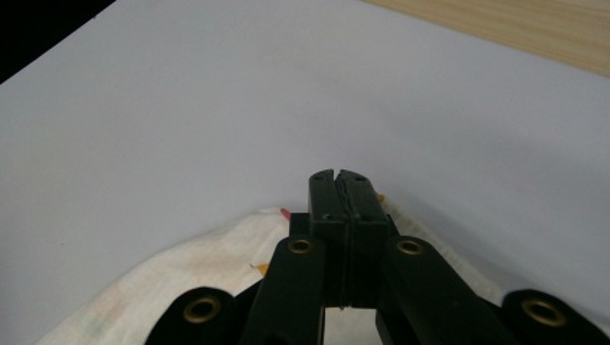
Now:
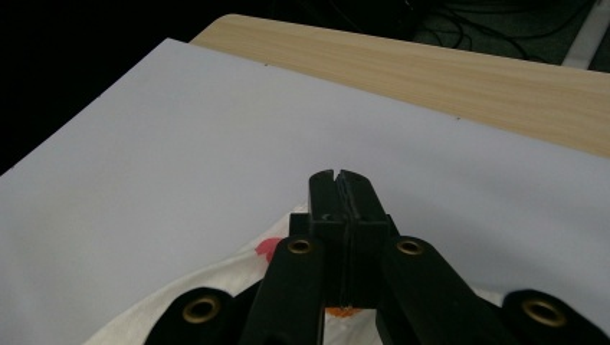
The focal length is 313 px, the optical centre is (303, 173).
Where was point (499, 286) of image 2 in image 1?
out of view
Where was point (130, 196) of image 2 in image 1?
[140, 159]
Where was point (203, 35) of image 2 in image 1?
out of view
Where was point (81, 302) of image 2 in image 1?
[72, 311]
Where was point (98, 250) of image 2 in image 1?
[96, 235]
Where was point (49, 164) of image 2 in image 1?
[26, 103]
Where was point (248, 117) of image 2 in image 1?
[311, 63]
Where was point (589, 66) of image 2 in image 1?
out of view
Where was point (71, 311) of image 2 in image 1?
[57, 322]
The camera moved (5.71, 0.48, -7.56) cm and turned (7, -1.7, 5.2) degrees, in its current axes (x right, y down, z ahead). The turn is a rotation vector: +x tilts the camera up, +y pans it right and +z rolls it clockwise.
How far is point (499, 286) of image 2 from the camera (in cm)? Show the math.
Match in image 1: out of view, so can't triangulate
Estimated depth: about 15.4 cm
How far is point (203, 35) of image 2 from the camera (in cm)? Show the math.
Match in image 1: out of view, so can't triangulate
Estimated depth: about 46.3 cm
